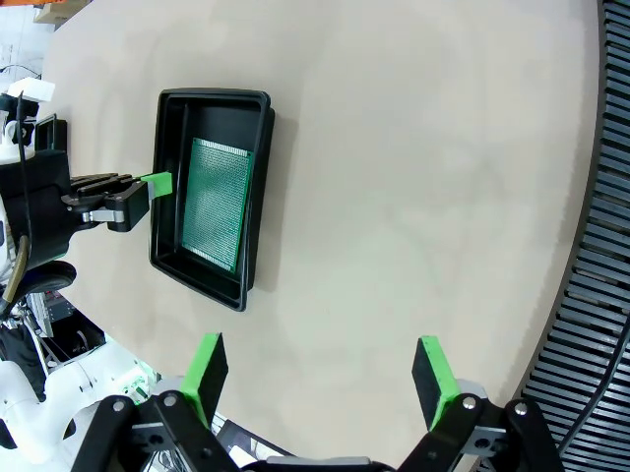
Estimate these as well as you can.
What's the distance to the spot at x=541, y=324 from the camera position, in millimeters? Return JSON.
Answer:
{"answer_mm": 208}
Does the spot at x=547, y=276 or the spot at x=290, y=260 sit farther from the camera? Return JSON.
Answer:
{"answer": "spot at x=290, y=260"}
From the camera, how far is the spot at x=550, y=18, in millimeters? Return JSON.
Answer:
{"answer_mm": 159}
How far do you reckon the spot at x=550, y=18 is from the spot at x=290, y=260, in millimeters? Return JSON.
Answer:
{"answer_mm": 281}
camera to the spot at x=509, y=147 distance pls
(in millimeters) Return JSON.
Answer:
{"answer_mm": 198}
Is distance camera to the spot at x=357, y=81 smaller than 600 millimetres? Return JSON.
Answer:
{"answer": true}
Depth of the spot at x=359, y=142 from the viewer, in millimeters? Return JSON.
Answer:
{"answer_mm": 251}
